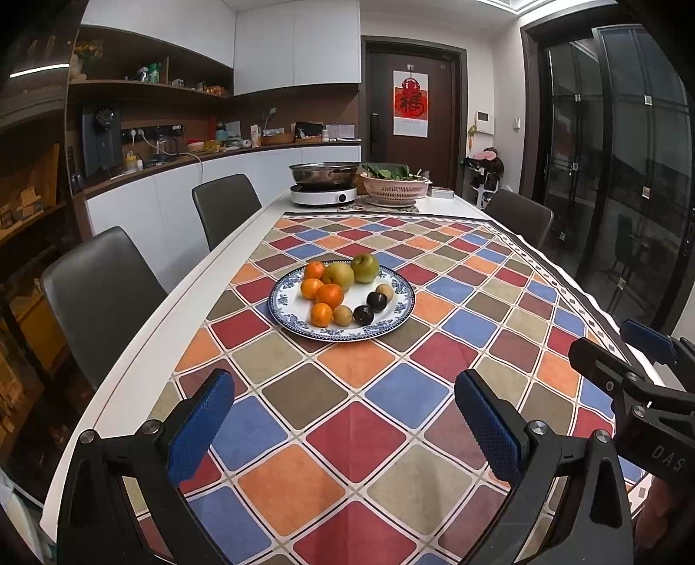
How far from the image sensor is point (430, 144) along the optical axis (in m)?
2.15

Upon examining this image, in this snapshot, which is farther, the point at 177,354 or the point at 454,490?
the point at 177,354

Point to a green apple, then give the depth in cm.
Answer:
[363,267], 42.1 cm

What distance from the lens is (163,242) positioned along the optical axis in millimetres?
961

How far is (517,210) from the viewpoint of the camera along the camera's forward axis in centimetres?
78.9

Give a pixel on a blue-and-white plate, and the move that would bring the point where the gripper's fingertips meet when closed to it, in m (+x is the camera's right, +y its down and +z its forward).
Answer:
(391, 324), offset (0.060, 0.002, 0.207)

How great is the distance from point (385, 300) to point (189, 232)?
46.49 inches

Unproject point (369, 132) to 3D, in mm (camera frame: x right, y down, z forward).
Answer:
(221, -1468, 2083)

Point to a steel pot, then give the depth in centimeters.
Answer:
(325, 172), 83.0 centimeters

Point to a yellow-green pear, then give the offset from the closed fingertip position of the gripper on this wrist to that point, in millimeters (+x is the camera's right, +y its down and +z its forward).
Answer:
(338,274), offset (-9, -66, 267)

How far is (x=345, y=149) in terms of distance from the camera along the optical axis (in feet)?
6.04

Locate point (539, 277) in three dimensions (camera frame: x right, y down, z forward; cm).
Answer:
(43.4, -4.1, 47.8)

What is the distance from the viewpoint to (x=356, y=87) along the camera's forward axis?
64.65 inches

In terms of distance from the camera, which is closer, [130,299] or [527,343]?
[527,343]

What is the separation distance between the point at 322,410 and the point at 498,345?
240mm

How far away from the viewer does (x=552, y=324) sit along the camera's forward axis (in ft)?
1.12

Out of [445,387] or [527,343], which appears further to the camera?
[527,343]

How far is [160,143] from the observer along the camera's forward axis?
3.739ft

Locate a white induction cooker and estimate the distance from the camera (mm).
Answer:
(323, 194), 856 mm

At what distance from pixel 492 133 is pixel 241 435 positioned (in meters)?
2.74

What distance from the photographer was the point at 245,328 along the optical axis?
1.152ft

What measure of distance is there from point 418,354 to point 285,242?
0.43m

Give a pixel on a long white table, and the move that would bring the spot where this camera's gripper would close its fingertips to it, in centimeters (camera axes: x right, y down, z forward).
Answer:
[143, 347], offset (-29.4, 4.2, 17.6)
